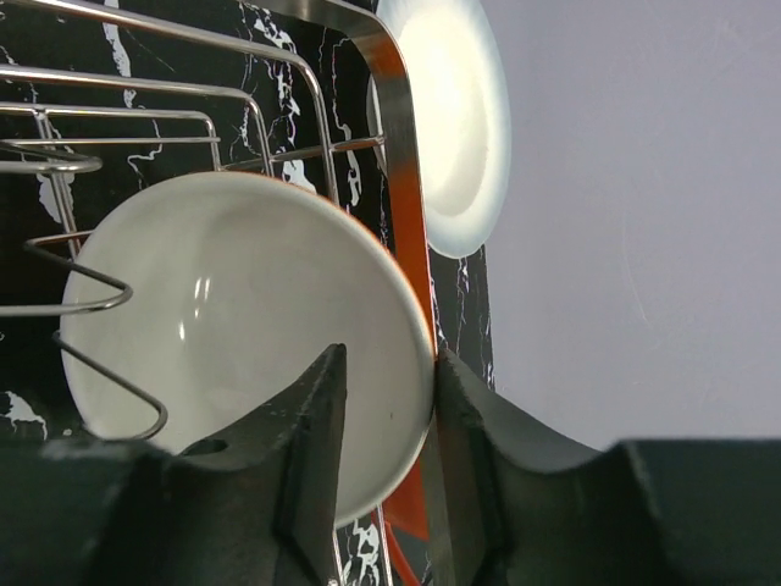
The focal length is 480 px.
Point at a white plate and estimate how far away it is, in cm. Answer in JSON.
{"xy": [250, 274], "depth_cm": 16.0}
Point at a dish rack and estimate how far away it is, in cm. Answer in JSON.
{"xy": [46, 155], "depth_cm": 16.9}
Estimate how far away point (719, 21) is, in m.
0.398
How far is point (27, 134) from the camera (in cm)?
16.6
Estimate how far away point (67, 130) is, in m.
0.177
